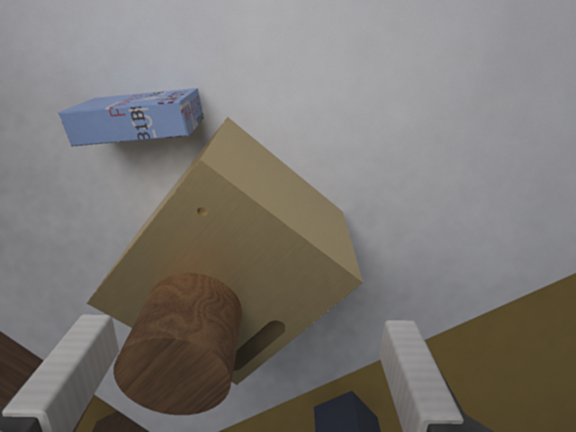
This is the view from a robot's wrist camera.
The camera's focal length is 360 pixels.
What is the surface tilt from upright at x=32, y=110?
~90°.
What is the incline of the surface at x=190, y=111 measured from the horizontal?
~90°.
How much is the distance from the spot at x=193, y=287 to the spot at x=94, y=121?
~9.7 centimetres.
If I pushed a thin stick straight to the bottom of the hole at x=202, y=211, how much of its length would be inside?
~0.3 centimetres.
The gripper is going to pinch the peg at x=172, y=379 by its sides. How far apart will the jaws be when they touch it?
~5.0 centimetres.
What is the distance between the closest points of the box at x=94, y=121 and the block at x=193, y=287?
~1.0 centimetres.
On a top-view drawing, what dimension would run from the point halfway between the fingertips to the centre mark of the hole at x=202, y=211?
~2.8 centimetres.
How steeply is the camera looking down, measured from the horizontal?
~62°.
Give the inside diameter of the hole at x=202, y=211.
~0.5 centimetres.
